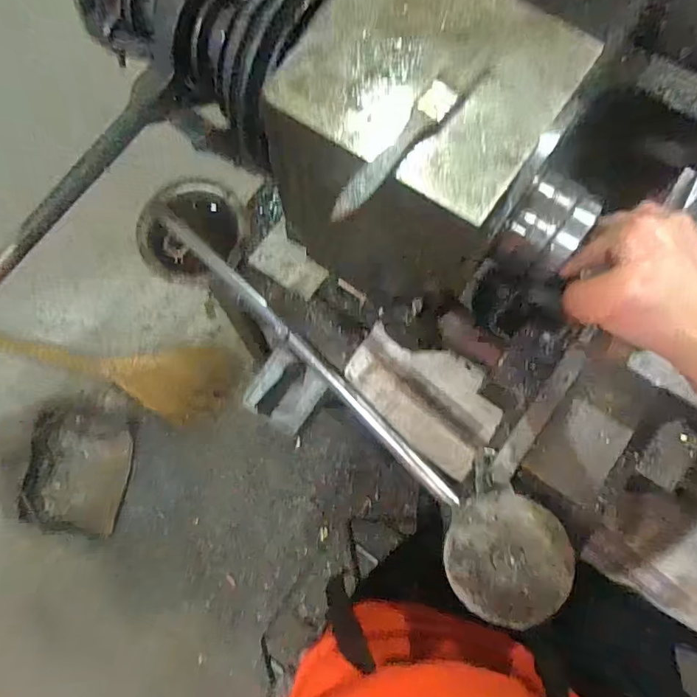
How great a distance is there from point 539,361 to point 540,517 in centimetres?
14.2

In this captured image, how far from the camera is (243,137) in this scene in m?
0.414

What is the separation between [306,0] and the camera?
0.366m

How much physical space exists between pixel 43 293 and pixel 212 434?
2.116 feet

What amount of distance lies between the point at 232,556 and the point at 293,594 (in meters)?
0.195

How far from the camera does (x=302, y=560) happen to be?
1.188 m

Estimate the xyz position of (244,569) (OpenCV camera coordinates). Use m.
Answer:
(-0.283, 0.600, 1.194)

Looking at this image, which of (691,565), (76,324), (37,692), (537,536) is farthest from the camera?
(76,324)

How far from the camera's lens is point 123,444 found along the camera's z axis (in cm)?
129.6

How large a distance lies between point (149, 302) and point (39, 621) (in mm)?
908

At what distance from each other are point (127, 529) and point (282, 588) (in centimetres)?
47.5

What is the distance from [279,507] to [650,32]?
45.27 inches

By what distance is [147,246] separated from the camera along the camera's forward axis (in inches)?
23.01

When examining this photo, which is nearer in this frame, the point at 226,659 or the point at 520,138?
the point at 520,138

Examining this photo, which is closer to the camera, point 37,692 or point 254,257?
point 254,257

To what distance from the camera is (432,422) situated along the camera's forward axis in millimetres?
570

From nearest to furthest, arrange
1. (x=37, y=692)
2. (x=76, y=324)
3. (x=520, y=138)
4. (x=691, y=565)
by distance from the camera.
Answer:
(x=520, y=138), (x=691, y=565), (x=37, y=692), (x=76, y=324)

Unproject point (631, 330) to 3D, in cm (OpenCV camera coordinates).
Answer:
(18.0, -0.9, 31.7)

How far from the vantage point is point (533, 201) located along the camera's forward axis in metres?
0.373

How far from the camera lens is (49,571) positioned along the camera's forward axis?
3.801 feet

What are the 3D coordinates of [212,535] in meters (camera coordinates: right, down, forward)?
(-0.377, 0.520, 1.227)

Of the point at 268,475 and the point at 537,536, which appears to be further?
the point at 268,475

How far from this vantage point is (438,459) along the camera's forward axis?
57.2 cm
